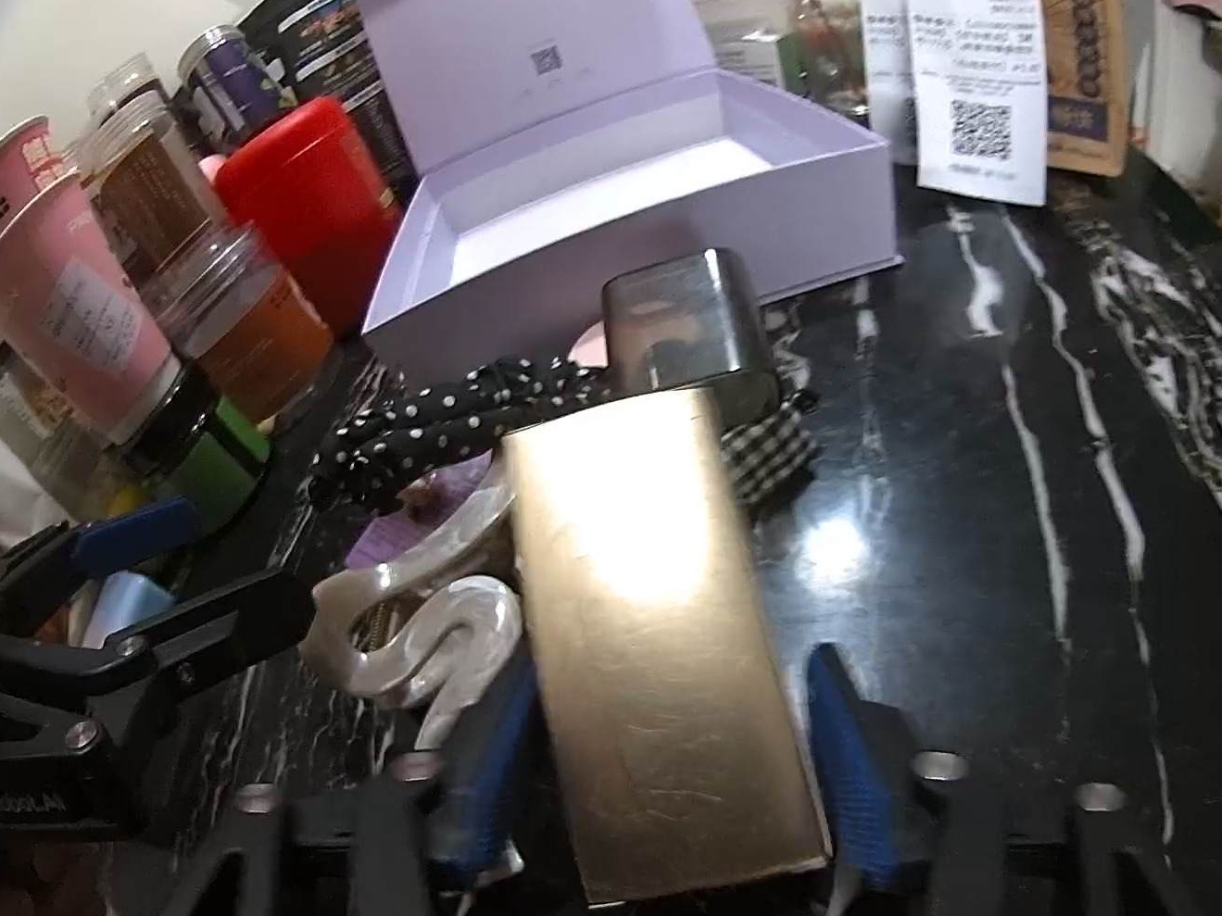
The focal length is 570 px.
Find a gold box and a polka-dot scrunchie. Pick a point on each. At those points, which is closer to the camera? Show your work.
Gold box: at (683, 771), depth ≈ 9.1 cm
Polka-dot scrunchie: at (431, 428), depth ≈ 14.2 cm
Comparison: 9.1 < 14.2
Closer to the camera: gold box
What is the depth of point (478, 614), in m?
0.128
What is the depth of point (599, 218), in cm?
30.9
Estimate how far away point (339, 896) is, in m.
0.122
